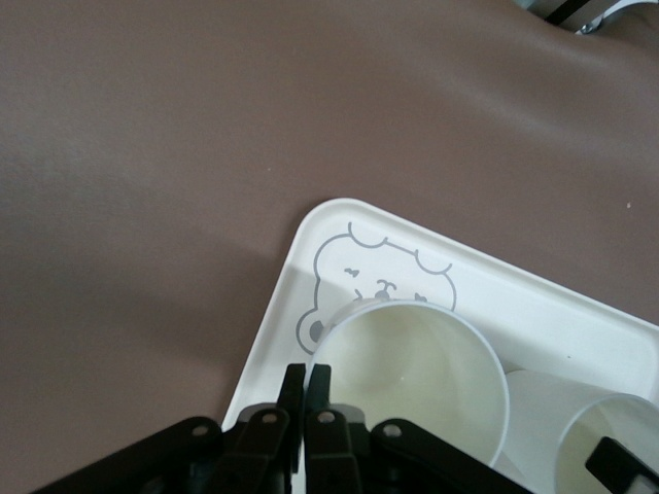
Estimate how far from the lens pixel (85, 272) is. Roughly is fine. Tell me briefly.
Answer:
Pixel (85, 272) lies at roughly 0.24 m from the camera.
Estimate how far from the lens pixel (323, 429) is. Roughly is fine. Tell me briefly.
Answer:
Pixel (323, 429) lies at roughly 0.11 m from the camera.
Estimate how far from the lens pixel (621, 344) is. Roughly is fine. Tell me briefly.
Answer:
Pixel (621, 344) lies at roughly 0.30 m from the camera.
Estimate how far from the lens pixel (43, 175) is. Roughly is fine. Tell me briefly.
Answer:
Pixel (43, 175) lies at roughly 0.23 m from the camera.
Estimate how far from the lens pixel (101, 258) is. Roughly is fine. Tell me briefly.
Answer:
Pixel (101, 258) lies at roughly 0.24 m from the camera.
